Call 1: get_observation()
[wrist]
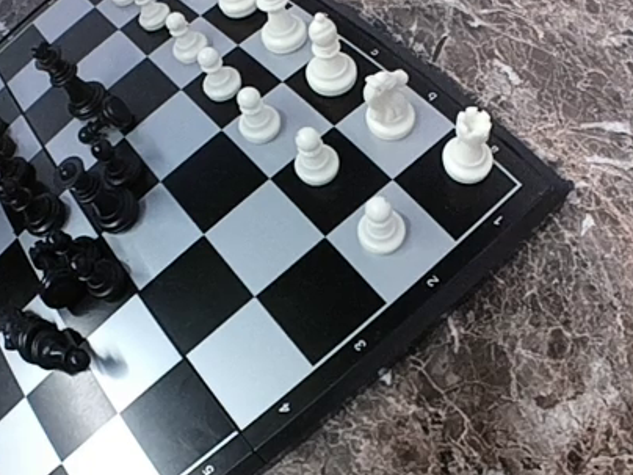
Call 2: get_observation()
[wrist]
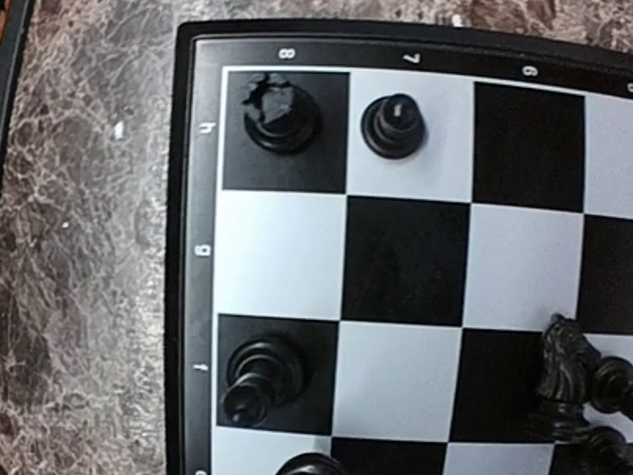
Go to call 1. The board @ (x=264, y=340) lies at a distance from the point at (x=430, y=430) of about 2.5 inches.
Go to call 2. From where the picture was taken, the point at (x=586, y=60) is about 5.1 inches away.
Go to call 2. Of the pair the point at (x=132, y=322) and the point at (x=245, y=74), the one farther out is the point at (x=132, y=322).
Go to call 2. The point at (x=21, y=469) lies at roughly 6.3 inches from the camera.
